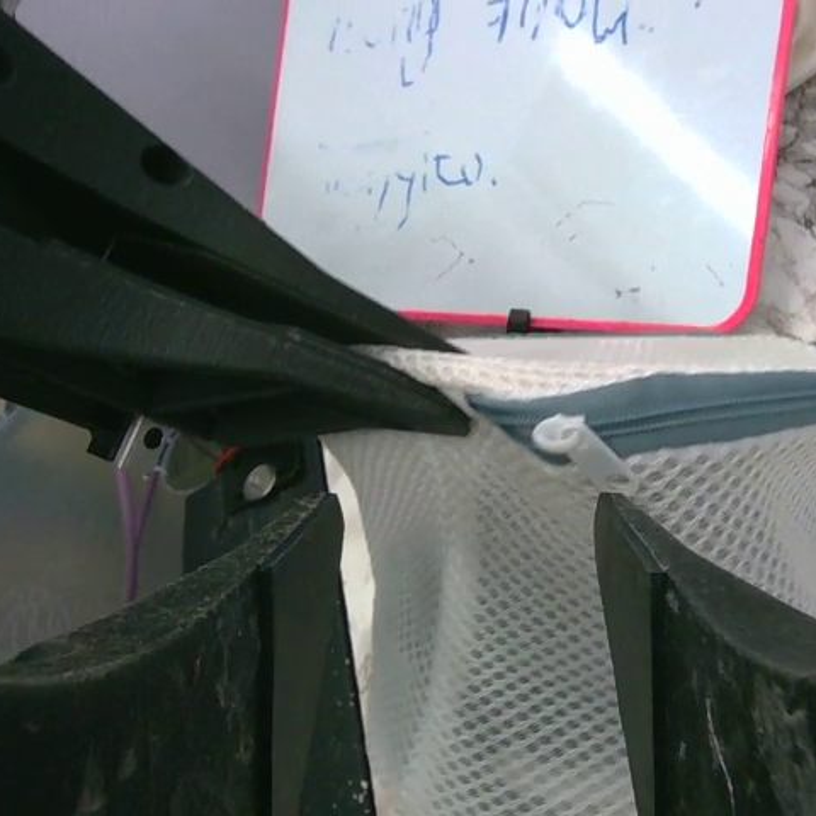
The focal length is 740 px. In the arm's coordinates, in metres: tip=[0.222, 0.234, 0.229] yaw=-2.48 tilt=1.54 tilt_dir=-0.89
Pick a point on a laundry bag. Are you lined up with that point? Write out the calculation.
Laundry bag: at (711, 424)
Spot straight below the gripper: (525, 560)
Gap right in the picture ~ 0.048 m
Gap up in the picture ~ 0.013 m
Picture right, in the arm's axes = (cos(yaw), sin(yaw)) = (cos(-2.48), sin(-2.48)) = (-0.789, -0.614)
Picture up, in the arm's axes = (-sin(yaw), cos(yaw)) = (0.614, -0.789)
Move = gap right * picture right + gap up * picture up = 0.048 * (-0.789, -0.614) + 0.013 * (0.614, -0.789) = (-0.030, -0.040) m
Goal = tip + move = (0.222, 0.234) + (-0.030, -0.040) = (0.192, 0.194) m
Length of the move = sqrt((-0.030)**2 + (-0.040)**2) = 0.050 m
Lined up (within 0.02 m)? 0.050 >= 0.02, so no
